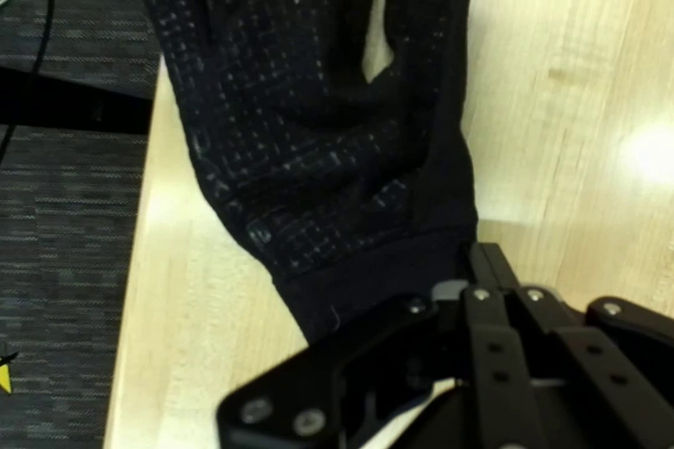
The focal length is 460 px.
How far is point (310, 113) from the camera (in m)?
0.166
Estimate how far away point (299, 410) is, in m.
0.084
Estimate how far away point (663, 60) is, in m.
0.188
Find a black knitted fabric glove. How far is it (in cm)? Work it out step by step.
Position in the image: (328, 151)
Edge pixels: (195, 172), (470, 161)
Size in pixels = √((470 - 195)² + (172 - 161)²) = 275 px
Actual size ≈ 10.3 cm
Depth = focal length · actual size / size in pixels = 460 · 10.3 / 275 = 17.2 cm
